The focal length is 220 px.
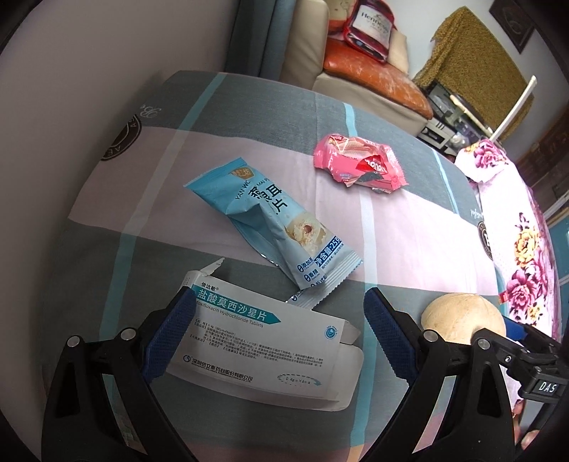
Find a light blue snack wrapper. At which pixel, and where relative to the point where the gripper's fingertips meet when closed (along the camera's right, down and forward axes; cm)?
[274,223], offset (-0.2, -3.9, 0.7)

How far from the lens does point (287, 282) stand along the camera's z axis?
16.7 cm

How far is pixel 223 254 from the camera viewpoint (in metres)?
0.164

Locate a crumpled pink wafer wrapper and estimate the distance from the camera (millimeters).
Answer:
(359, 164), 211 millimeters

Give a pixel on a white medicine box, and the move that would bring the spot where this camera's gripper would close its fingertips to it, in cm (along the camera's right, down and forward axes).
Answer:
(263, 349), offset (-0.9, 3.8, -1.1)

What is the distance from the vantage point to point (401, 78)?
0.787 metres

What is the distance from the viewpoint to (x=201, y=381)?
0.112m

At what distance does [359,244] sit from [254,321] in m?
0.125

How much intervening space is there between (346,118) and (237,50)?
685mm

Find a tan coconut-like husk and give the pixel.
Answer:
[462,320]

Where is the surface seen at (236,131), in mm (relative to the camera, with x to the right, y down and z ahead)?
(-47, -112, 224)

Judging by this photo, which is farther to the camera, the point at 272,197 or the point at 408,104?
the point at 408,104

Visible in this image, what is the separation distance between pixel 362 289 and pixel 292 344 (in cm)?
8.7

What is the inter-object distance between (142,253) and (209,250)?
0.055 meters

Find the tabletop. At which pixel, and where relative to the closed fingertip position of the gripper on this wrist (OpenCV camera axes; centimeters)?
[408,227], offset (15.6, -3.9, 9.6)

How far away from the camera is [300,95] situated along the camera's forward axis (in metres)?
0.287

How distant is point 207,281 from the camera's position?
128 millimetres

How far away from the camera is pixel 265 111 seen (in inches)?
9.89

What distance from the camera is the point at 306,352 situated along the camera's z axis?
0.125m

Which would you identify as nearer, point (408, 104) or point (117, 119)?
point (117, 119)

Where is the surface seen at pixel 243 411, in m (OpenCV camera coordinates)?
(-0.025, 0.130, 0.116)

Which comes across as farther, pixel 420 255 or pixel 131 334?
pixel 420 255
